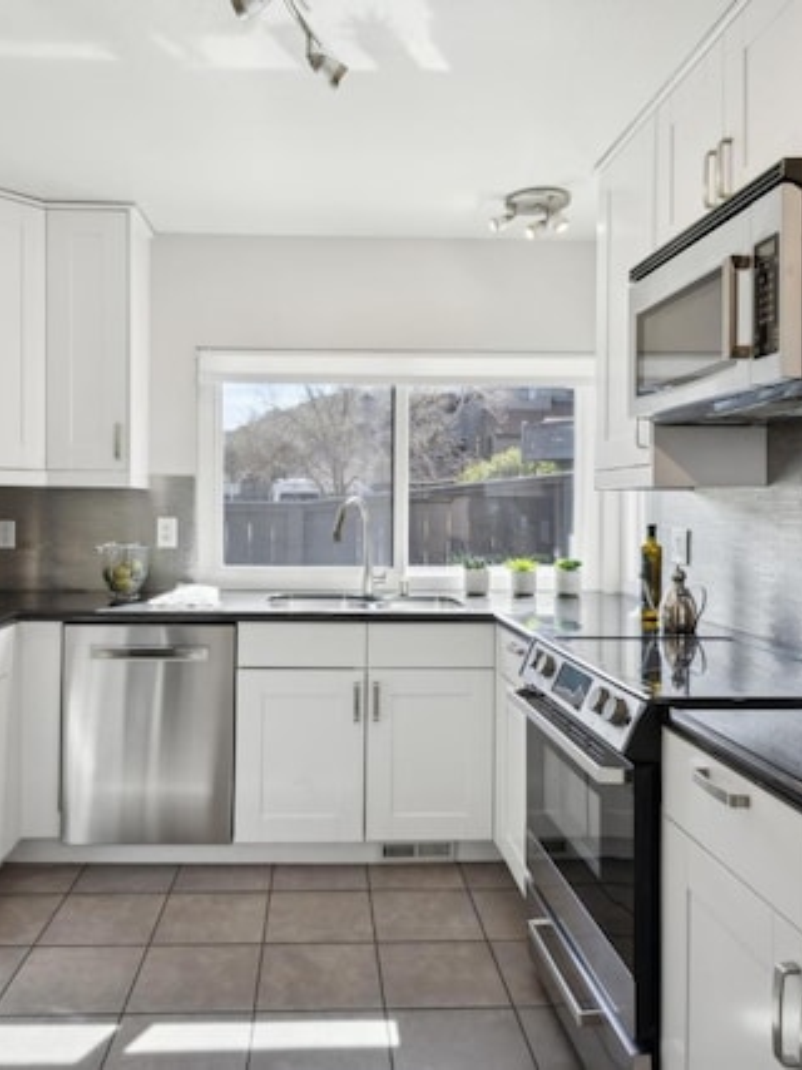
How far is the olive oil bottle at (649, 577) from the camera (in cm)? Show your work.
Endpoints: (651, 523), (651, 630)
Physical size: about 35.0 cm
Size in pixels = 630 - 523 = 107 px
Focal length: about 870 px
Depth = focal length * physical size / size in pixels = 870 * 35.0 / 107 = 284.6 cm
